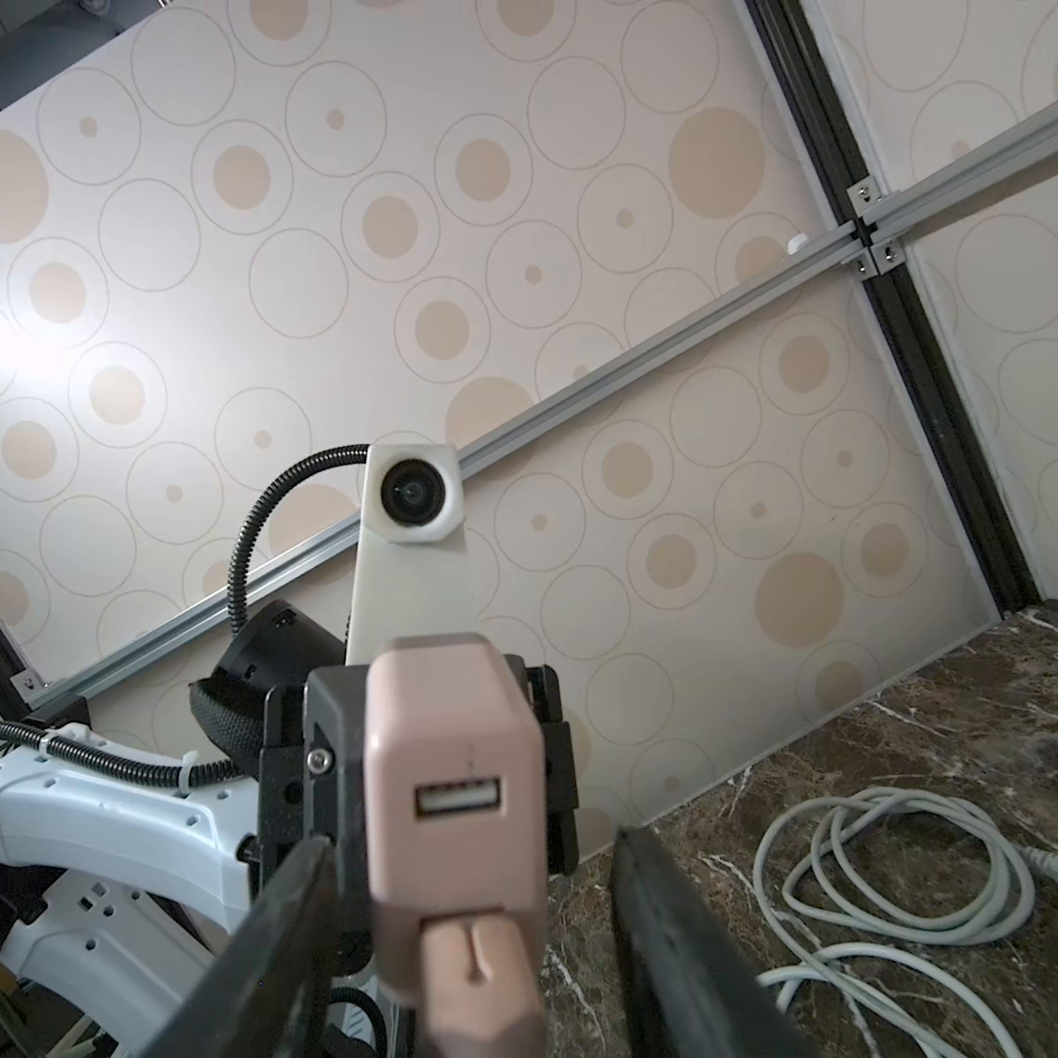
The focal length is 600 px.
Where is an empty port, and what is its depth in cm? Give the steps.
Pixel: (457, 799)
Edge pixels: (415, 803), (502, 791)
Size in the image = sqrt((502 - 415)**2 + (803 - 791)**2) = 88 px
Actual size ~ 1.3 cm
Distance = focal length * actual size / size in the image = 600 * 1.3 / 88 = 8.9 cm
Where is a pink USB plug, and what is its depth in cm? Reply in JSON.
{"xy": [483, 990], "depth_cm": 7.4}
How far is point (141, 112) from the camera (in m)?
0.605
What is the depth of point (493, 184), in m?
0.627
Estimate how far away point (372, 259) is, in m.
0.630
